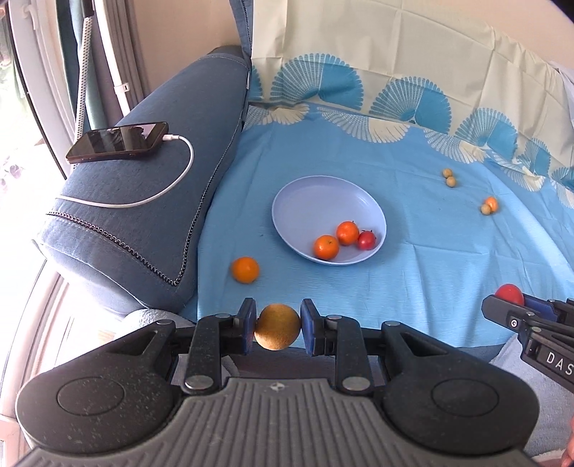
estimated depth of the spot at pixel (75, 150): 29.6 cm.
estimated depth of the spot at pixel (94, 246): 23.0 cm.
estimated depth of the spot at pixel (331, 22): 51.2 cm.
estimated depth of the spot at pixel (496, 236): 45.1 cm.
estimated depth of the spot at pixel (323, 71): 60.4 cm.
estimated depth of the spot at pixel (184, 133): 37.6 cm.
